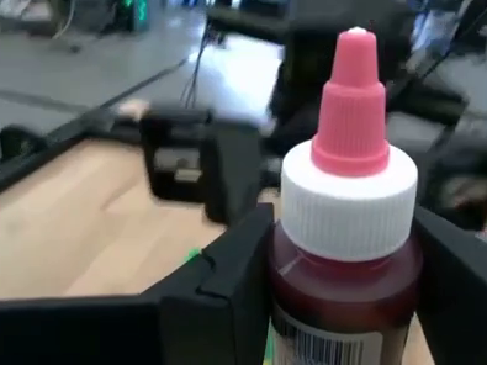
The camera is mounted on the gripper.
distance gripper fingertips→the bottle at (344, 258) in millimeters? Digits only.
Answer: 37
